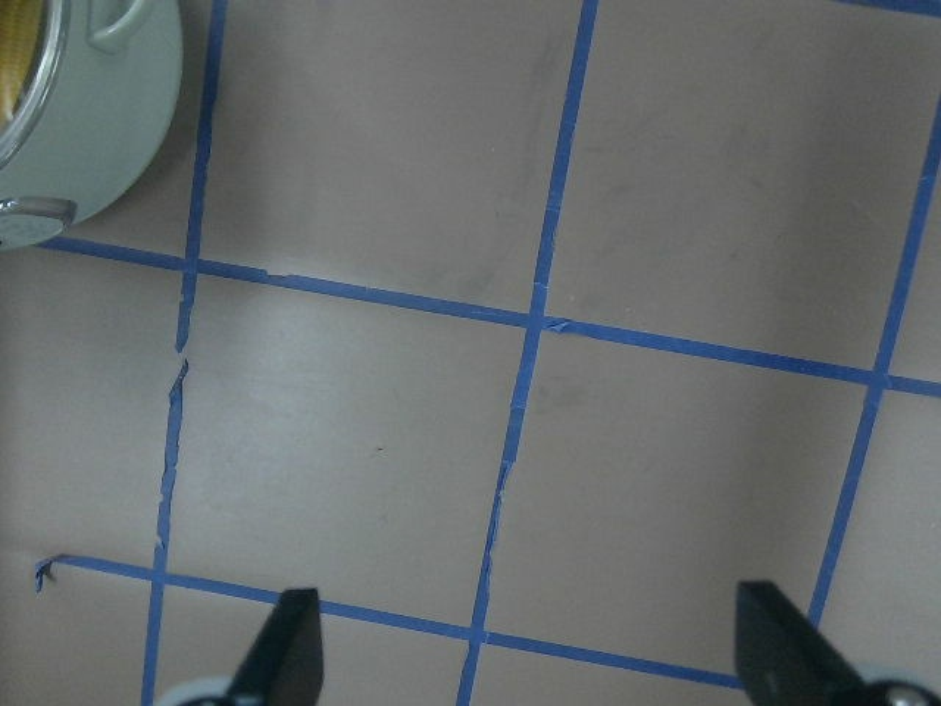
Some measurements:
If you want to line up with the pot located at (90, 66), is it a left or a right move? left
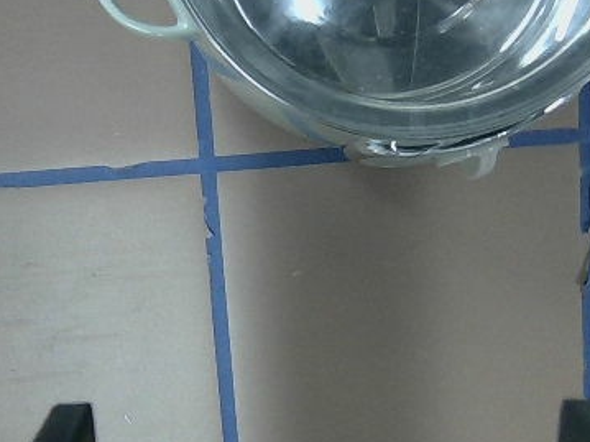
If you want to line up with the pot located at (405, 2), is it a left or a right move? right
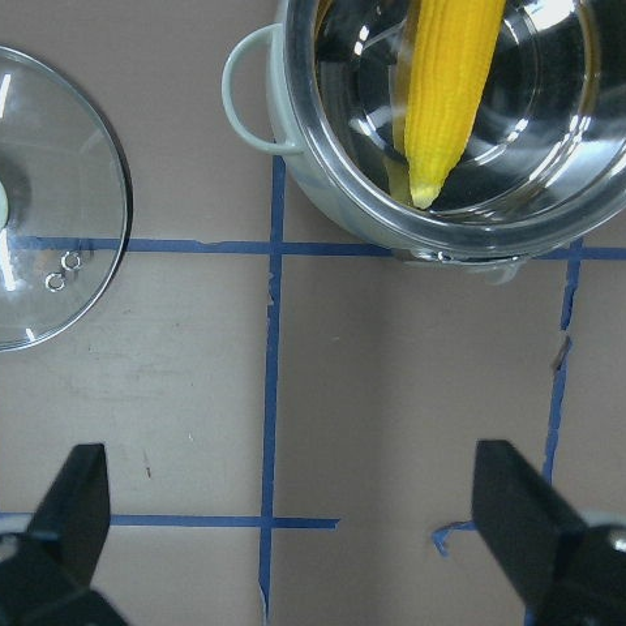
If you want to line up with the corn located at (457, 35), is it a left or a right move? right
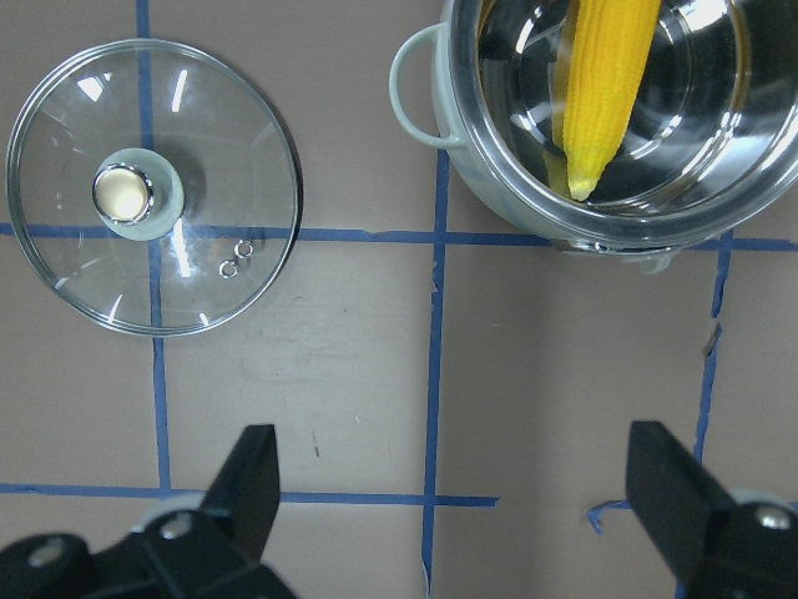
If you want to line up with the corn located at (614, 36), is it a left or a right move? right
